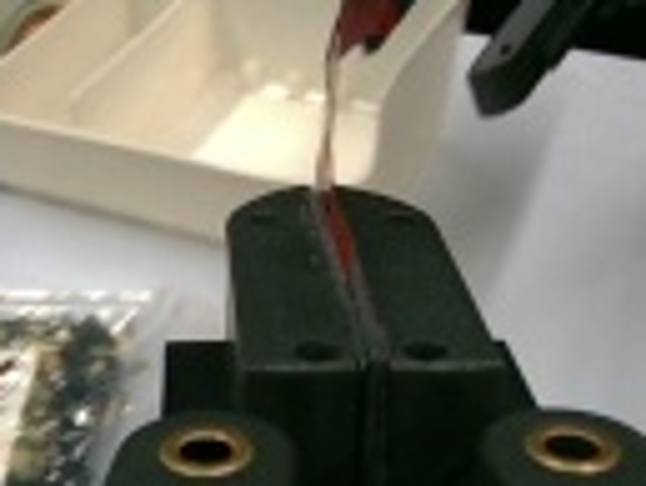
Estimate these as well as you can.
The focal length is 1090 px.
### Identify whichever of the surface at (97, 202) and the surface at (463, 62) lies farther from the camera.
surface at (463, 62)

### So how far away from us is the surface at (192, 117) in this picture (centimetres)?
56.7

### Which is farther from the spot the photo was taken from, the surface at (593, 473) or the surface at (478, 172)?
surface at (478, 172)

